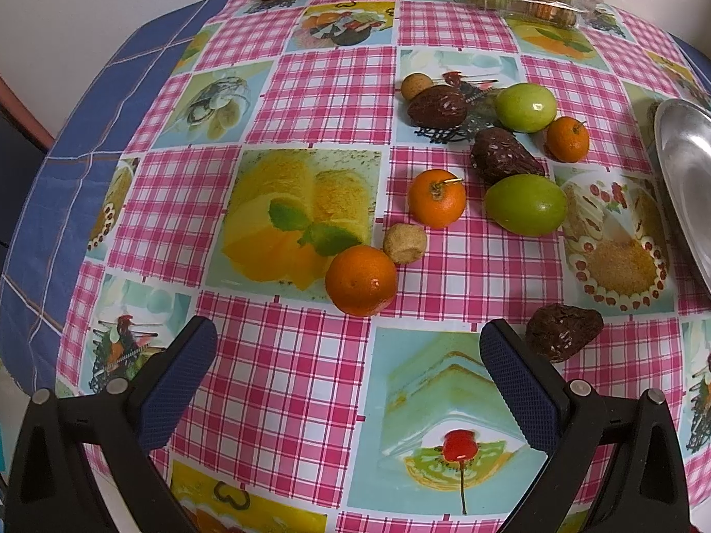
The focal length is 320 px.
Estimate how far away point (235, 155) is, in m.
0.252
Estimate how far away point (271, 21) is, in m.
0.341
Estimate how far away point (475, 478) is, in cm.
12.5
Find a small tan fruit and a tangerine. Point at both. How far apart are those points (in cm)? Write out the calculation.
Small tan fruit: at (405, 243), depth: about 17.7 cm
Tangerine: at (437, 198), depth: about 17.6 cm
Gap across the image: about 3.2 cm
Depth gap = 17.7 - 17.6 = 0.1 cm
Total distance = sqrt(gap across the image^2 + depth gap^2) = sqrt(3.2^2 + 0.1^2) = 3.2 cm
